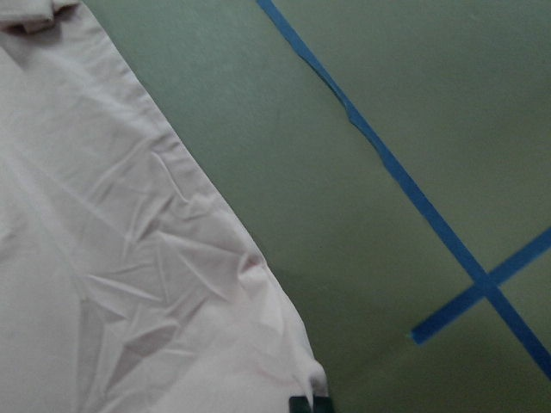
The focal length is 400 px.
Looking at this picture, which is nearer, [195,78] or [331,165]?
[331,165]

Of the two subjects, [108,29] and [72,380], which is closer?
[72,380]

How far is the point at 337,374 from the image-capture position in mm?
251

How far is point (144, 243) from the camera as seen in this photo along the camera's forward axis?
0.280 meters

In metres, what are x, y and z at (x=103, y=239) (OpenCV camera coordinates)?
(-0.123, 0.025, 0.283)

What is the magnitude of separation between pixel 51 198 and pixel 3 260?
54 mm

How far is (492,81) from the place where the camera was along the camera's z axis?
0.293 metres

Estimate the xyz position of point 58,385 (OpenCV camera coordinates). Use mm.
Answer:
(-143, 118, 260)

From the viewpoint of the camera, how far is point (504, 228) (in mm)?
266

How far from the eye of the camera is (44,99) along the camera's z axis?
1.034 feet

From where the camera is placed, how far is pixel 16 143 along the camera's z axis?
0.307 metres

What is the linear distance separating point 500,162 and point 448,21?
119 mm

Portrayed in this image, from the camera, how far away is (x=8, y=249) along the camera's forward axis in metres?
0.287

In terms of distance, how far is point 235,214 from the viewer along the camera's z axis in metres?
0.281

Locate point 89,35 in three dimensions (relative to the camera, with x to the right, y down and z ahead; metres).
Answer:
(-0.154, -0.140, 0.327)

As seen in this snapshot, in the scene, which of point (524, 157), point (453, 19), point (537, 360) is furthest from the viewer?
point (453, 19)

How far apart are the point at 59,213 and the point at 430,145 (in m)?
0.272

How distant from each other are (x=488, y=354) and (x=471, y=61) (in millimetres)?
207

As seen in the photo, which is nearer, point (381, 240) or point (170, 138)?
point (381, 240)

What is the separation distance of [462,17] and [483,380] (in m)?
0.262

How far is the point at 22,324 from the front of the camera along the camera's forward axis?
27.3 centimetres

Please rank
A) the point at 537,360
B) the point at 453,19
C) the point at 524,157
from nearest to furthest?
the point at 537,360
the point at 524,157
the point at 453,19

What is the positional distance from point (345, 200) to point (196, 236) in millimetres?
107
